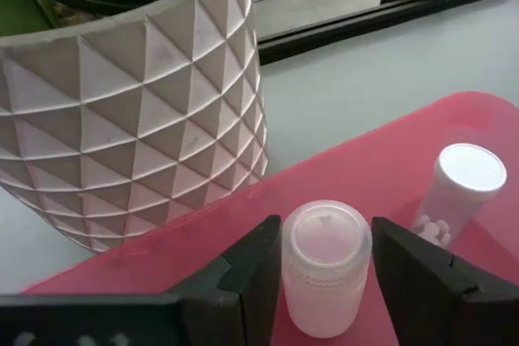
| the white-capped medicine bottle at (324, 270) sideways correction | 0.2 cm left |
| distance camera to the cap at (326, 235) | 10.8 cm |
